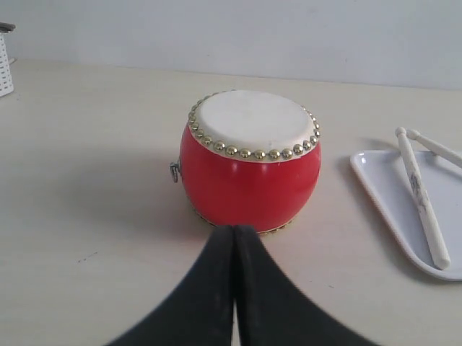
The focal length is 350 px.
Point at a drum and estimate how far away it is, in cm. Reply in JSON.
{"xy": [250, 163], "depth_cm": 28.6}
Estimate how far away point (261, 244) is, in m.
0.099
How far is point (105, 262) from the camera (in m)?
0.313
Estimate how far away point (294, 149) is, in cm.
29.4
